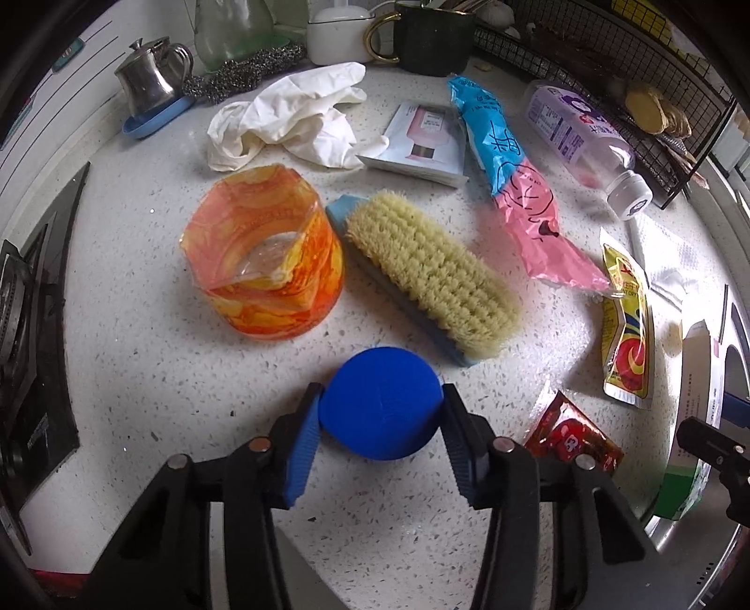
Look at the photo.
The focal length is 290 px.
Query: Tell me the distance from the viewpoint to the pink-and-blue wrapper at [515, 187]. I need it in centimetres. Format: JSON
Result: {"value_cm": 14.6}
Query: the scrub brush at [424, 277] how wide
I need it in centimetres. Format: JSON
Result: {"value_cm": 3.7}
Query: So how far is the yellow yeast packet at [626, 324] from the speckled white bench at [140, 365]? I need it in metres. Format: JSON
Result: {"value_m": 0.285}
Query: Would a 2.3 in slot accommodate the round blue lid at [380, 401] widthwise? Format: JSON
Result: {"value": true}
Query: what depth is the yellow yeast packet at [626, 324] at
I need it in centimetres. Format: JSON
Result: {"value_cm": 12.1}
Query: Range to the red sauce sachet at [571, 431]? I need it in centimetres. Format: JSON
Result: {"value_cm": 10.8}
